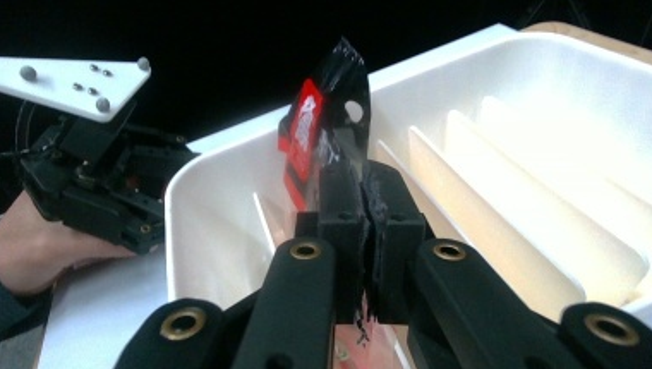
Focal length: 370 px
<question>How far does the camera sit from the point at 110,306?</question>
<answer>0.254 m</answer>
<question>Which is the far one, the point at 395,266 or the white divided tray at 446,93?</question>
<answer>the white divided tray at 446,93</answer>
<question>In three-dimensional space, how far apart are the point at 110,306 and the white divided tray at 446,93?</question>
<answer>0.262 m</answer>
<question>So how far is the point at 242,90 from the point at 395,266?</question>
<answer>1.081 m</answer>
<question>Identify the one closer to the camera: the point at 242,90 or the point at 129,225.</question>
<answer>the point at 129,225</answer>
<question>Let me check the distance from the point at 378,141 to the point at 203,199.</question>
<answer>0.106 m</answer>
